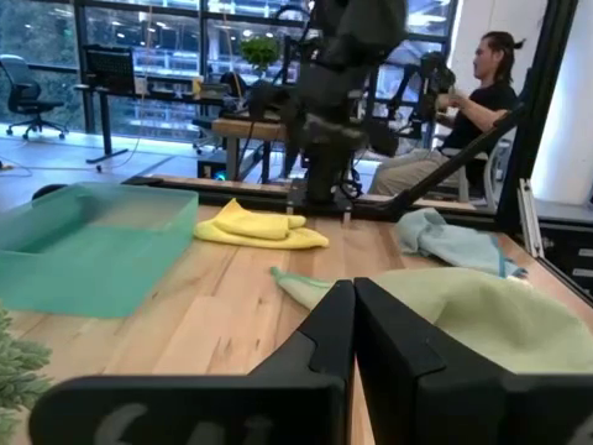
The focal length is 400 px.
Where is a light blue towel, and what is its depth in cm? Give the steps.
Position in the image: (447, 239)
Edges: (395, 224), (498, 252)
Span in the image = sqrt((498 - 395)^2 + (252 - 224)^2) = 107 px
True span: about 15.2 cm
Depth = focal length * true span / span in the image = 400 * 15.2 / 107 = 56.8 cm
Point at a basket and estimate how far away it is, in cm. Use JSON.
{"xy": [71, 245], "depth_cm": 50.5}
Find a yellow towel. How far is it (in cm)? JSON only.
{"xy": [261, 228], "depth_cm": 58.1}
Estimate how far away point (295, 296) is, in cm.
45.4
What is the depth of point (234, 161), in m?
1.682
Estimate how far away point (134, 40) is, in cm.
330.5
